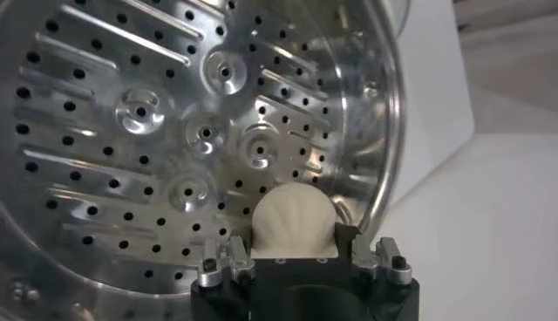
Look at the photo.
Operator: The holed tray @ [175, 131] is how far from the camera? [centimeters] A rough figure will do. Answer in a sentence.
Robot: The camera sees the holed tray @ [175, 131] at a depth of 23cm.
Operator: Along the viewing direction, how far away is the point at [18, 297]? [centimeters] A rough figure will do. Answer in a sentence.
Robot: The depth of the point at [18, 297] is 18cm.
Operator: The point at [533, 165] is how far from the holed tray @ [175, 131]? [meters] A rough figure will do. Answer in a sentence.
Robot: The Euclidean distance from the holed tray @ [175, 131] to the point at [533, 165] measures 0.62m.
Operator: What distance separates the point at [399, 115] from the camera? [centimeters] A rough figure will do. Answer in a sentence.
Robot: The point at [399, 115] has a depth from the camera of 24cm.
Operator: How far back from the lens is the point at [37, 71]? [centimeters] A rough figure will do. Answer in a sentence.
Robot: The distance from the camera to the point at [37, 71] is 19cm.
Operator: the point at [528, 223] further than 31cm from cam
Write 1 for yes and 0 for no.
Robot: 1
